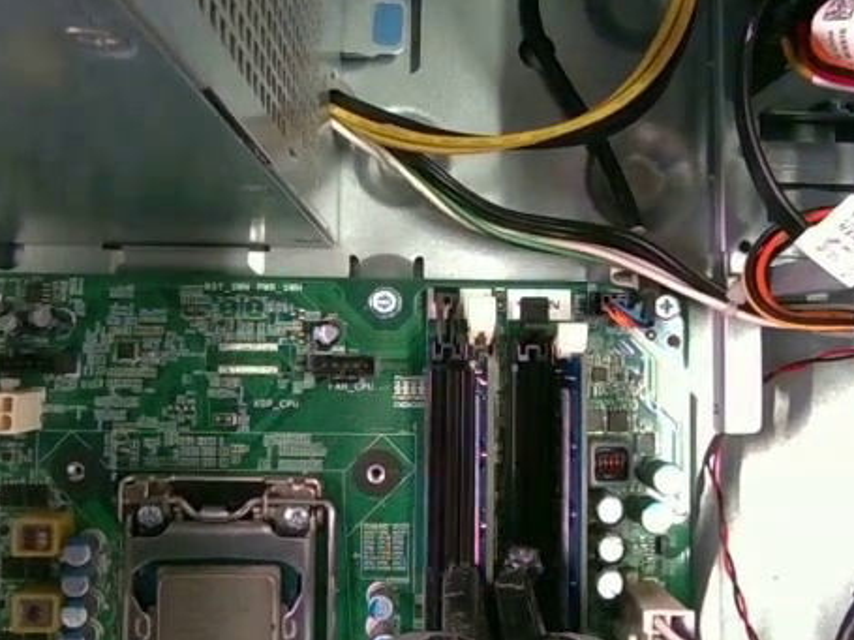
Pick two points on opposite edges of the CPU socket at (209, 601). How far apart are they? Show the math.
Actual size ≈ 5.1 cm
Endpoints: (123, 602), (333, 600)
Size in the image = √((333 − 123)² + (602 − 600)²) = 210 px
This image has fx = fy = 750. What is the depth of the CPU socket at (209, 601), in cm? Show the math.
Depth = focal length × actual size ÷ size in the image = 750 × 5.1 ÷ 210 = 18.2 cm
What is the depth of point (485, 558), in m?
0.180
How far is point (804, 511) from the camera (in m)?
0.207
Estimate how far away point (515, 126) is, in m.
0.205
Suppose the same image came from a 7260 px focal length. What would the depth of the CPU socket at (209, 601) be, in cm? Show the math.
Depth = focal length × actual size ÷ size in the image = 7260 × 5.1 ÷ 210 = 176.3 cm
